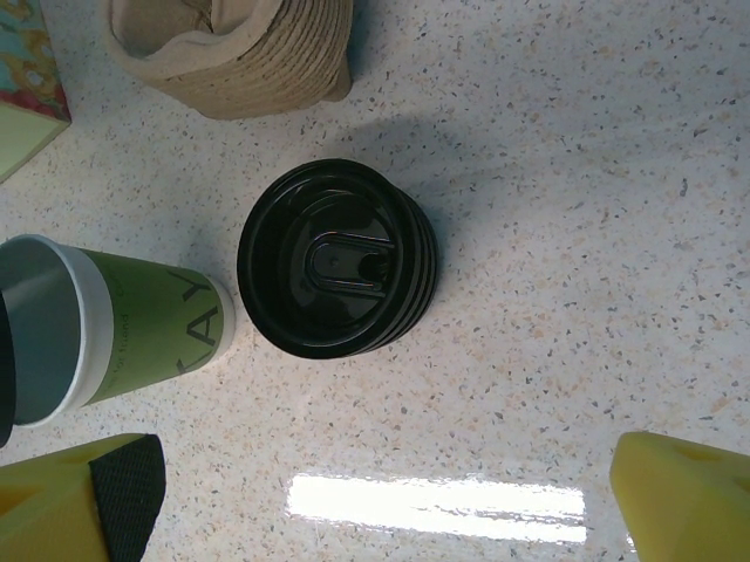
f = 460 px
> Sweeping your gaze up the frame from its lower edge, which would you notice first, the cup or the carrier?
The cup.
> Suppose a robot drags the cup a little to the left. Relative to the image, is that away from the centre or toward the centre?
Away from the centre.
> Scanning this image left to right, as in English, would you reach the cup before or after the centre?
Before.
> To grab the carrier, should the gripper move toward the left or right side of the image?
Left.
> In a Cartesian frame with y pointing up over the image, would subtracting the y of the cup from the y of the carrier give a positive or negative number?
Positive.
